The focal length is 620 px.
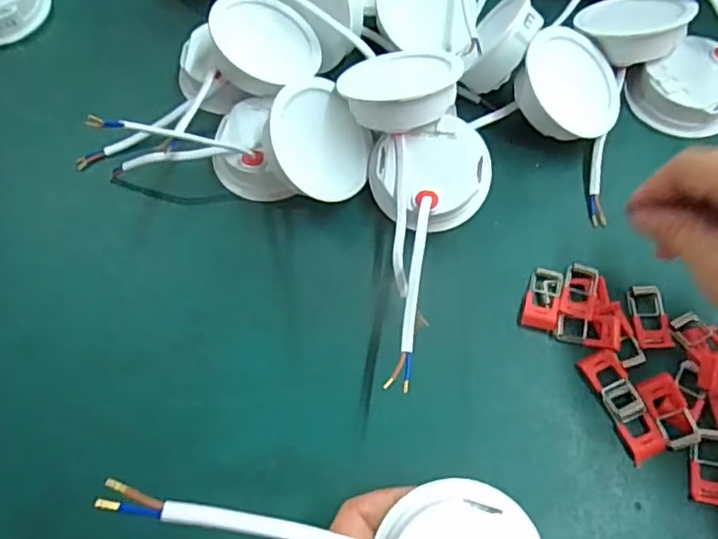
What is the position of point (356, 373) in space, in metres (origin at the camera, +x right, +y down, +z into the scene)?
(-0.002, 0.057, 0.342)

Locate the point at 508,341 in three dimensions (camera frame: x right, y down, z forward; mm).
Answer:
(83, 40, 343)

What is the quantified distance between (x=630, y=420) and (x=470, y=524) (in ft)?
0.414

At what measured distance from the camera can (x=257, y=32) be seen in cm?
38.6

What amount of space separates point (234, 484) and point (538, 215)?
0.764 feet

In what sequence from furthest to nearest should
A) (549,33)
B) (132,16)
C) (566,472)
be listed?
(132,16) → (549,33) → (566,472)

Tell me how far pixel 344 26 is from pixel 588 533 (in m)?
0.318

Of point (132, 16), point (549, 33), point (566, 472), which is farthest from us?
point (132, 16)

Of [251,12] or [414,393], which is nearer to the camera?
[414,393]

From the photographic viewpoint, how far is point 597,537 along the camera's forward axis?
0.303 metres

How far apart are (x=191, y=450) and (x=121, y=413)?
46mm

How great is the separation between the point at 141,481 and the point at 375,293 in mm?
159

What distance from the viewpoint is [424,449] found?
12.81 inches

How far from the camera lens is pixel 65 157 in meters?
0.409

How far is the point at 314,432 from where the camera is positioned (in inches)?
13.01

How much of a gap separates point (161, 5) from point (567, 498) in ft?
1.421

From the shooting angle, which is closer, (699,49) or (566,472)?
(566,472)

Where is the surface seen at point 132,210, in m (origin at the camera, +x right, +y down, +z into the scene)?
(-0.144, -0.037, 0.393)

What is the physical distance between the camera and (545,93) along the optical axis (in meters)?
0.370

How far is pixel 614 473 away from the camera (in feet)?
1.029

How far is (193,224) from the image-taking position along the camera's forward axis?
15.29 inches

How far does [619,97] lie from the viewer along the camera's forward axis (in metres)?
0.393

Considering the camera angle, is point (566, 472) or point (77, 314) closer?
point (566, 472)
